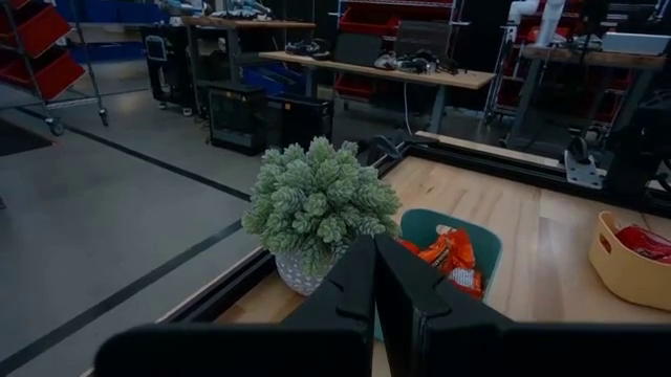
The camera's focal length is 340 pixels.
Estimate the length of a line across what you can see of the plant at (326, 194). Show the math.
Real size ≈ 12.6 cm
Edge pixels: (251, 233), (375, 170)
Size in the image = sqrt((375 - 251)^2 + (233 - 170)^2) = 139 px
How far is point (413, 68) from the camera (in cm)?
240.2
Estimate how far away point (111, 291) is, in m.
1.417
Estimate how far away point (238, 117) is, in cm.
281.9
